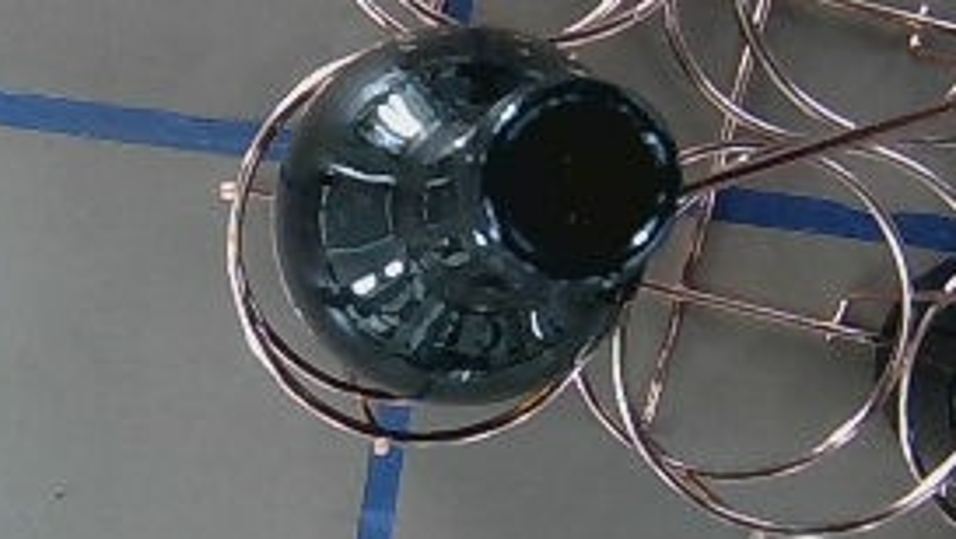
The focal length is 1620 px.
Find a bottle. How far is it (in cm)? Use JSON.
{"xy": [481, 197], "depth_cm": 20.7}
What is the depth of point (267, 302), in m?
0.46
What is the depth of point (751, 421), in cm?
46.6
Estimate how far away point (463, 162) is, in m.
0.21
